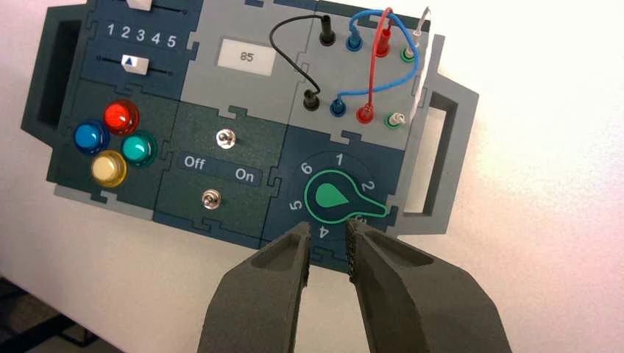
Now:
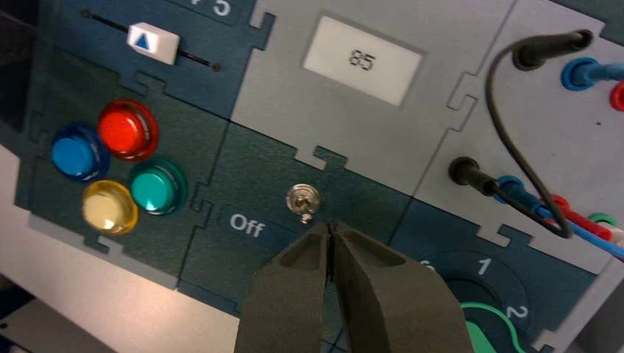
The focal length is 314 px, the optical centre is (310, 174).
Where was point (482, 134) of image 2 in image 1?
[316, 82]
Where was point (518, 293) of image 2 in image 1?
[365, 173]
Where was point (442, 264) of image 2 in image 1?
[316, 164]
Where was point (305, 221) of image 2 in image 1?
[228, 152]
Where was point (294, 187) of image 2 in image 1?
[220, 132]
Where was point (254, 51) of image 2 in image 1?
[190, 61]
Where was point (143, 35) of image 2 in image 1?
[129, 58]
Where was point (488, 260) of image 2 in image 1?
[341, 155]
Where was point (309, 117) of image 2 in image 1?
[223, 90]
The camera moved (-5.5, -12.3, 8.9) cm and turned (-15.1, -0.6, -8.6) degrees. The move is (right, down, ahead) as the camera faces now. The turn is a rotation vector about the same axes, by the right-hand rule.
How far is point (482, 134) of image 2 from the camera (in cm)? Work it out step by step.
Same point in image 1: (316, 82)
Lens distortion: small
Without the rotation = (316, 82) rotated by (15.1, 0.6, 8.6) degrees = (342, -15)
Disparity in y = -15 - 134 = -149 px
Pixels from centre = -15 - 174 = -189 px
Depth = (focal length × move down - pixels from centre × move ahead) / disparity = (314 × (-12.3) - (-189) × 8.9) / (-149) = (-3862.2 - (-1682.1)) / (-149) = -2180.1 / (-149) = 14.6 cm
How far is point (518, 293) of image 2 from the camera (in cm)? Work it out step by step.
Same point in image 1: (365, 173)
Lens distortion: small
Without the rotation = (365, 173) rotated by (15.1, 0.6, 8.6) degrees = (376, 97)
Disparity in y = 97 - 293 = -196 px
Pixels from centre = 97 - 174 = -77 px
Depth = (focal length × move down - pixels from centre × move ahead) / disparity = (314 × (-12.3) - (-77) × 8.9) / (-196) = (-3862.2 - (-685.3)) / (-196) = -3176.9 / (-196) = 16.2 cm
